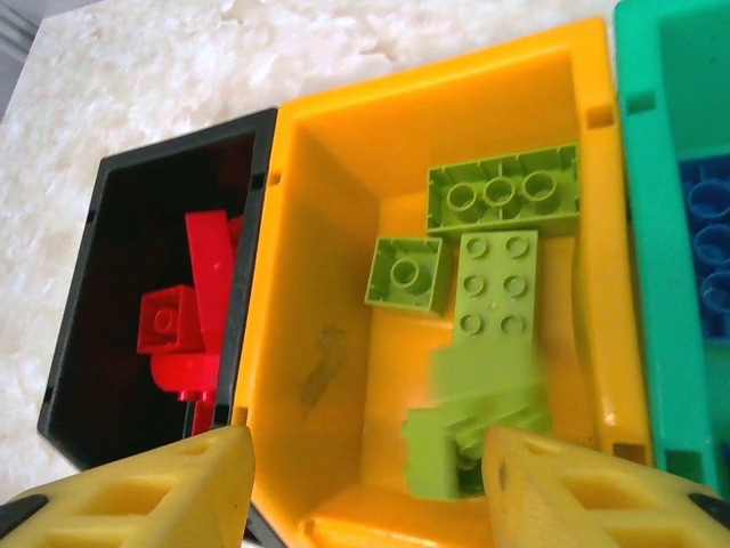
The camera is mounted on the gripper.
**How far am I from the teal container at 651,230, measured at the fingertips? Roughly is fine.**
3 in

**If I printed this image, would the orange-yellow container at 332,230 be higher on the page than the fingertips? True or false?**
true

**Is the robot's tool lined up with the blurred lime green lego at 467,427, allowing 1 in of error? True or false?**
false

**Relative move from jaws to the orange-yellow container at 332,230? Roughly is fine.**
left by 1 in, up by 0 in, forward by 5 in

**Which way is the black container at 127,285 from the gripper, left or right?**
left

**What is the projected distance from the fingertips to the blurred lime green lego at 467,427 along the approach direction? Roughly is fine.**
2 in

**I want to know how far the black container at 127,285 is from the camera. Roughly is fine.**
9 in

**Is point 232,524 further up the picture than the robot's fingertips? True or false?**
false

